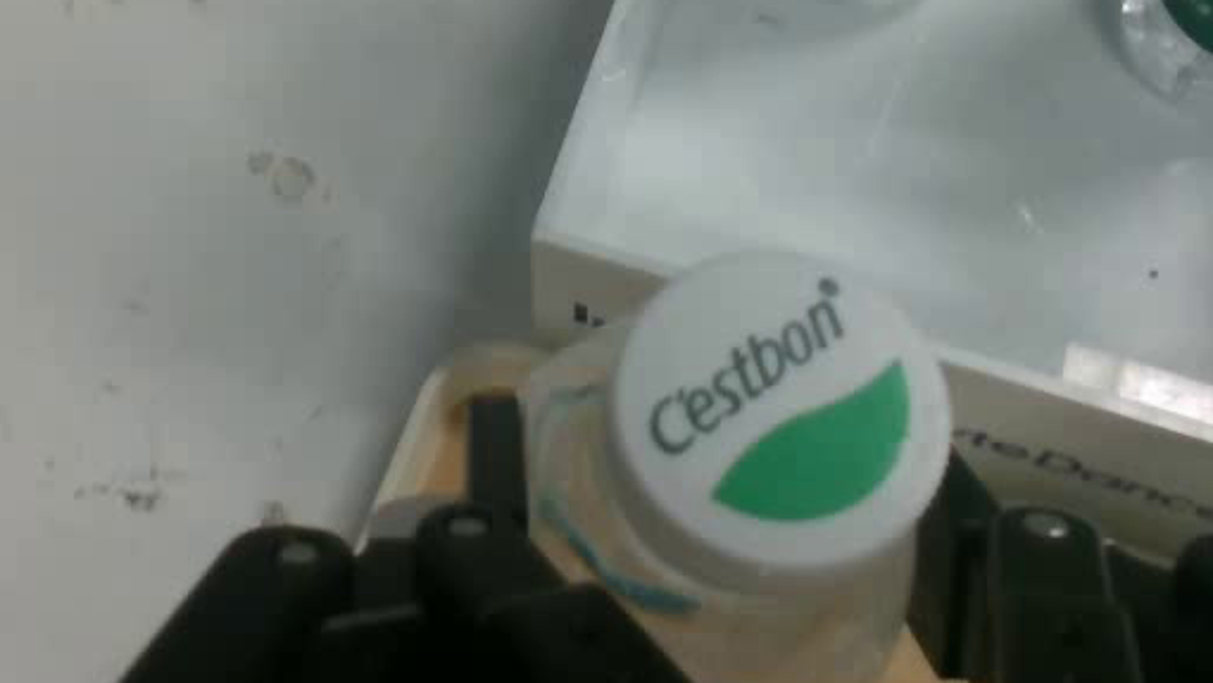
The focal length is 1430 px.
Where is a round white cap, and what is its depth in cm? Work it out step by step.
Position in the image: (778, 410)
Edges: (607, 437), (947, 399)
Size in pixels = sqrt((947 - 607)**2 + (437 - 399)**2) = 342 px
Physical size ~ 3.5 cm
Depth = focal length * physical size / size in pixels = 1430 * 3.5 / 342 = 14.6 cm
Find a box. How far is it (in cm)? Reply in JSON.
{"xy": [969, 153], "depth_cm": 39.4}
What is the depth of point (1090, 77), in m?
0.400
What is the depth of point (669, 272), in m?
0.309
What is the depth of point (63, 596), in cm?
37.0
